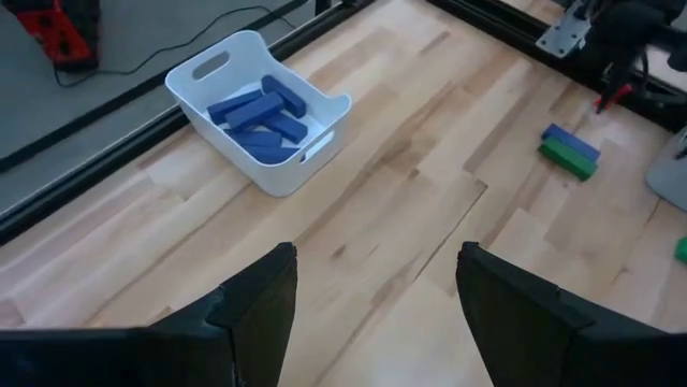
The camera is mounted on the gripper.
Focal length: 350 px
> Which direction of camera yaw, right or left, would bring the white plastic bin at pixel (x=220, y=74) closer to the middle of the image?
left
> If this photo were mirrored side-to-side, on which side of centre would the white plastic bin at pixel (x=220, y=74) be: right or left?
right
